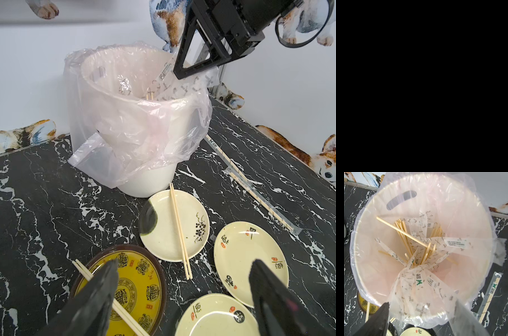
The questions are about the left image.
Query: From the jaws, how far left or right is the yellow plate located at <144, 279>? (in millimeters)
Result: My estimate is 72 mm to the left.
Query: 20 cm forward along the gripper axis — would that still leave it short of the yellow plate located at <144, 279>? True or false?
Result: false
